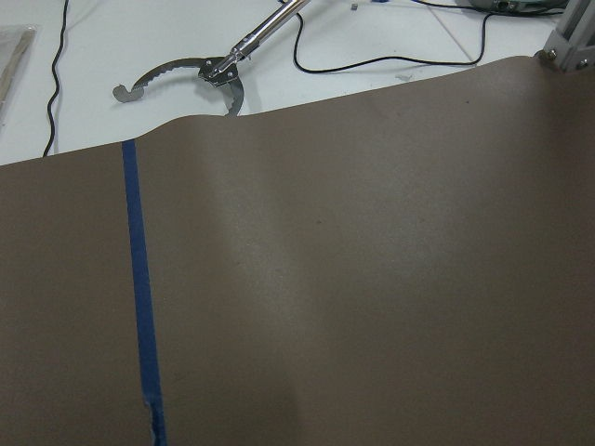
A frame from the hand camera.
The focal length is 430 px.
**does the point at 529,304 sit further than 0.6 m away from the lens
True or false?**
False

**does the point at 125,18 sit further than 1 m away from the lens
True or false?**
False

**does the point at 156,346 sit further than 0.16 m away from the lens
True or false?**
True

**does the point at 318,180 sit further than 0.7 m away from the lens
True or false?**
False

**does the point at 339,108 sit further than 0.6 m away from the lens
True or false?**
False

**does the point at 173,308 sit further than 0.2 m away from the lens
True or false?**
True

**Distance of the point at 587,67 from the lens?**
Somewhere near 0.371 m.

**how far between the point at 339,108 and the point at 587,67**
It's about 0.219 m.

